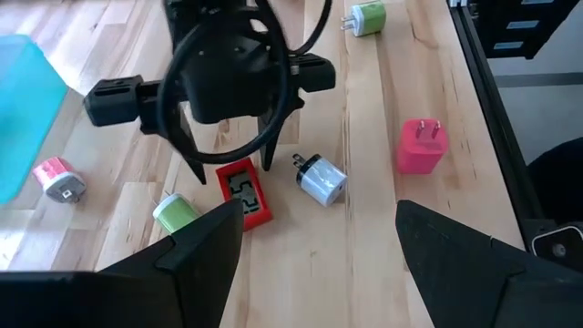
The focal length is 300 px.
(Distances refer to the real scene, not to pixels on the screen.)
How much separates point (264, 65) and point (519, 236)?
24.0 centimetres

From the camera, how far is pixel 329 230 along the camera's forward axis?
0.26 meters

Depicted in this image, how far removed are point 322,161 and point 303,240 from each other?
0.07 m

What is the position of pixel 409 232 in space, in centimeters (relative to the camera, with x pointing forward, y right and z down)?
(9.6, 3.8, 2.1)

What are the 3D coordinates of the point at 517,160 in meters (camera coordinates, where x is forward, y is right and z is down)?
(0.265, 0.204, -0.005)

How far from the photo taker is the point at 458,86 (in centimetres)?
31.3

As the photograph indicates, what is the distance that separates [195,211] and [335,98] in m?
0.19

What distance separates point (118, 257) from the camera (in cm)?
26.5

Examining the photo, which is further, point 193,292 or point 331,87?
point 331,87

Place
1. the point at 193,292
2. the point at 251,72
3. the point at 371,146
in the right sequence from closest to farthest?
the point at 193,292, the point at 251,72, the point at 371,146

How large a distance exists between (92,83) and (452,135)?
1.421 ft

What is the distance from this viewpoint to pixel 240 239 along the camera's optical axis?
103 mm

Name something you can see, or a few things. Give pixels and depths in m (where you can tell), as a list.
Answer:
- clock (244, 193)
- white plug (321, 179): 0.246 m

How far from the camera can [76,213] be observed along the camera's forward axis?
11.45 inches

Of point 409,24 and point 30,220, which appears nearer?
point 30,220

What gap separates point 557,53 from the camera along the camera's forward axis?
127.8 centimetres

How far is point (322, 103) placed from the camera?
1.056 feet

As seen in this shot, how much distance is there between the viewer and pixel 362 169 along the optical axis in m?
0.28
